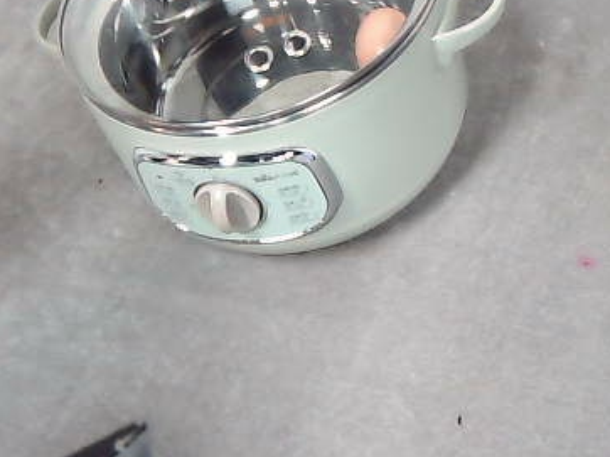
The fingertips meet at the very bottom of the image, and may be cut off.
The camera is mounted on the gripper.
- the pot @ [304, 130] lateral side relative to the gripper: Left
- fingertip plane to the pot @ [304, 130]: 300 mm
